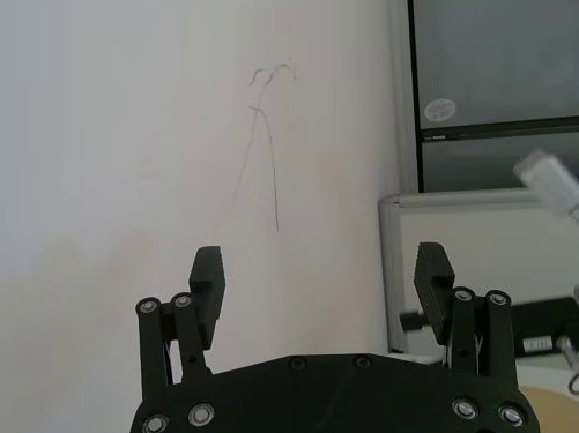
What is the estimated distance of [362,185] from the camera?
0.765 meters

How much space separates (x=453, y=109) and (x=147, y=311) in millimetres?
1261

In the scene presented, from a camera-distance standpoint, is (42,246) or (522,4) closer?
(42,246)

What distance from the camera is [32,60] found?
0.185 meters

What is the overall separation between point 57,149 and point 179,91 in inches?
4.02

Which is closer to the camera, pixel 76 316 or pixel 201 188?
pixel 76 316

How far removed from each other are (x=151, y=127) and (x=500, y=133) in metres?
1.186

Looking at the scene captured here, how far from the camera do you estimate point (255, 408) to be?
113 mm

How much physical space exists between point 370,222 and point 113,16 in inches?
25.20

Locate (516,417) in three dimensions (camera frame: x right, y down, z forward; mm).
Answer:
(55, 49, 108)

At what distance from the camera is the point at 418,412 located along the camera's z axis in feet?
0.354

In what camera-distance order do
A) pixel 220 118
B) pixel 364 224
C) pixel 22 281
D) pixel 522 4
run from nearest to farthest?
pixel 22 281 → pixel 220 118 → pixel 364 224 → pixel 522 4

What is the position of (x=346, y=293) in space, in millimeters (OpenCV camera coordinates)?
(81, 110, 648)

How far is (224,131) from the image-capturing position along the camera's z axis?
335mm

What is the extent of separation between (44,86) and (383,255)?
30.52 inches

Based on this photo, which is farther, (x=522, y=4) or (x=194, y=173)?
(x=522, y=4)

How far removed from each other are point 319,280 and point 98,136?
0.361 m

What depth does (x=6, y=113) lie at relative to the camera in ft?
0.572

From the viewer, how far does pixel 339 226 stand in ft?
2.061

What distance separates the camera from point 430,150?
4.286 ft

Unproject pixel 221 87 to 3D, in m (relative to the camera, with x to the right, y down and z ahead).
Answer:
(-0.049, -0.093, 0.329)

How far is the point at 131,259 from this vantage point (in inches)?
9.47

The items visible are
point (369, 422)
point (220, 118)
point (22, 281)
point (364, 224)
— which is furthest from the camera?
point (364, 224)
